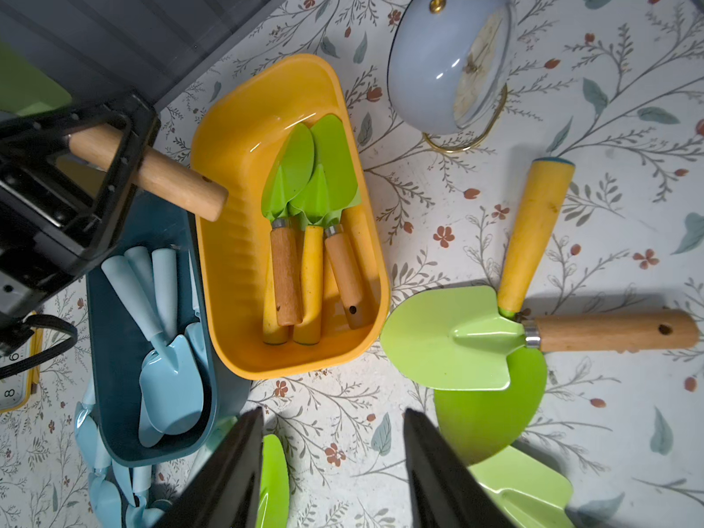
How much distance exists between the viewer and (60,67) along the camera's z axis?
34.9cm

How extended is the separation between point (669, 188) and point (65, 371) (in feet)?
2.313

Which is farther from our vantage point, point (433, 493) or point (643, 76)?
point (643, 76)

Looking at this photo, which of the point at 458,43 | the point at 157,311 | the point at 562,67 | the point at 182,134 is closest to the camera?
the point at 458,43

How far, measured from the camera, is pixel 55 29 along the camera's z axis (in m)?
0.316

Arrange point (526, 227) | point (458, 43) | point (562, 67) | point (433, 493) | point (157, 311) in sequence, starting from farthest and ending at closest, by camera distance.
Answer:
1. point (157, 311)
2. point (562, 67)
3. point (526, 227)
4. point (458, 43)
5. point (433, 493)

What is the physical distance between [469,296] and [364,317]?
3.38 inches

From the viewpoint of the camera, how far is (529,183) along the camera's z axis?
211mm

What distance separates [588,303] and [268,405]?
0.944 feet

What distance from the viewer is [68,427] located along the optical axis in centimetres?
40.7

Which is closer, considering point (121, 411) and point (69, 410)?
point (121, 411)

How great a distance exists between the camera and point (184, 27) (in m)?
0.367

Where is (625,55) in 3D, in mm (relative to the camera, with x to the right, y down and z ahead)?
(201, -143, 226)

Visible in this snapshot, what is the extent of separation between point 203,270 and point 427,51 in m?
0.231

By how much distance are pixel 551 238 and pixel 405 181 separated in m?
0.122

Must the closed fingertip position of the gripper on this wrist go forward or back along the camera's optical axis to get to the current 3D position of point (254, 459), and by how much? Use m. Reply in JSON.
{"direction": "back", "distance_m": 0.020}

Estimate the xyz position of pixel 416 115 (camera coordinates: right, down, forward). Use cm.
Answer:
(4.5, -9.9, 21.1)

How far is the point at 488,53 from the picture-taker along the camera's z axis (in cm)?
18.9

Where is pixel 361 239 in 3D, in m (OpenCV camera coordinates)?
(0.008, -0.022, 0.278)

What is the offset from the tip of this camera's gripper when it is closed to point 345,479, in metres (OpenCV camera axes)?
(-0.002, 0.130, 0.171)

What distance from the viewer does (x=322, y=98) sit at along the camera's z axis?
0.279 meters

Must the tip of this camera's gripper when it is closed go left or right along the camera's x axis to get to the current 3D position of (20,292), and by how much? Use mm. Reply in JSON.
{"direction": "left", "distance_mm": 132}

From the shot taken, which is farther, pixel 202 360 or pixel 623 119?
pixel 202 360

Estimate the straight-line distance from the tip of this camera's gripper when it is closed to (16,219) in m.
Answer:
0.165

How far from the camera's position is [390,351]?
0.259 meters

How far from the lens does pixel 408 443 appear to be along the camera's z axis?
9.4 centimetres

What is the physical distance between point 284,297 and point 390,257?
0.330 ft
